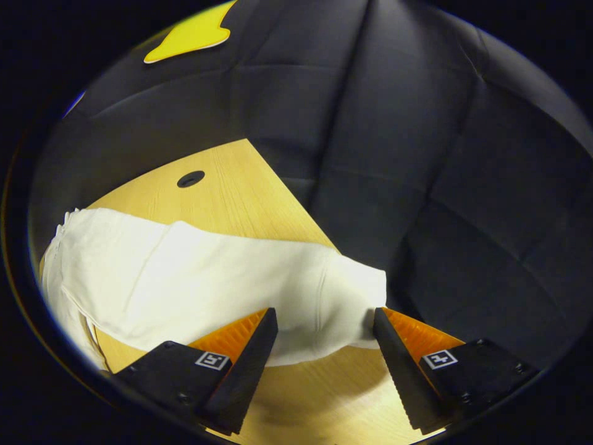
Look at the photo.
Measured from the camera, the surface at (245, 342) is 9.3 centimetres away.
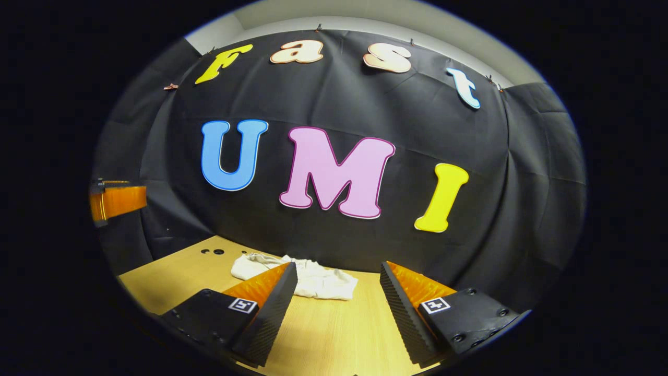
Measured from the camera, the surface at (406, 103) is 50.0 centimetres away.
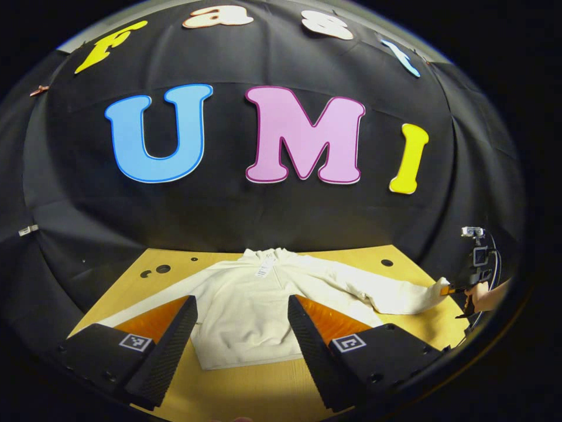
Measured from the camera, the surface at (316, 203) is 59.7 centimetres away.
